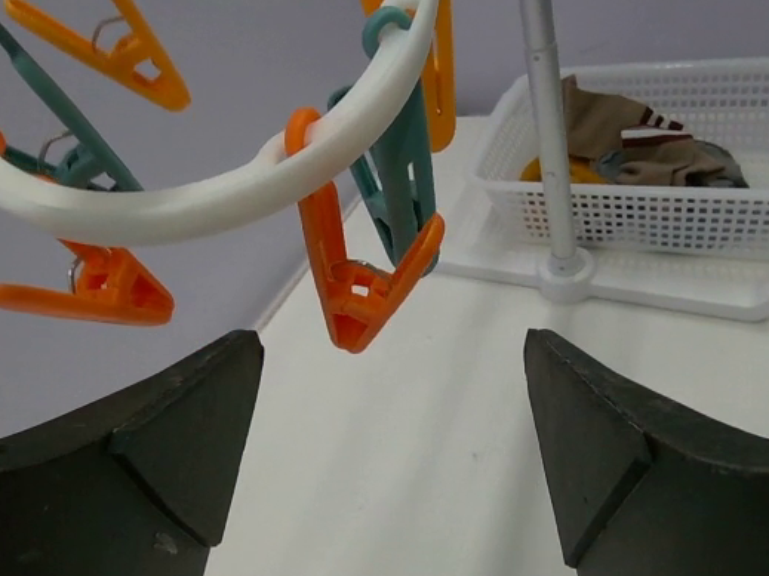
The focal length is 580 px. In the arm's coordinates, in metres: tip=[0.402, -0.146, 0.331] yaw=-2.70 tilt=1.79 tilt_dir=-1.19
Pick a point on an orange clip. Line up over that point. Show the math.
Orange clip: at (360, 295)
Where the gripper would land: (390, 337)
Offset right in the picture: about -0.007 m
Offset up in the picture: about 0.013 m
Picture right, in the arm's axes = (cos(yaw), sin(yaw)) = (cos(-2.70), sin(-2.70)) = (-0.904, -0.427)
Picture up, in the arm's axes = (-sin(yaw), cos(yaw)) = (0.427, -0.904)
Move = offset right * picture right + offset up * picture up = -0.007 * (-0.904, -0.427) + 0.013 * (0.427, -0.904) = (0.012, -0.009) m
Target = tip + move = (0.402, -0.146) + (0.012, -0.009) = (0.414, -0.155) m
Length of the move = sqrt(0.012^2 + (-0.009)^2) = 0.015 m
Lined up to begin with (within 0.02 m)? 0.015 < 0.02, so yes
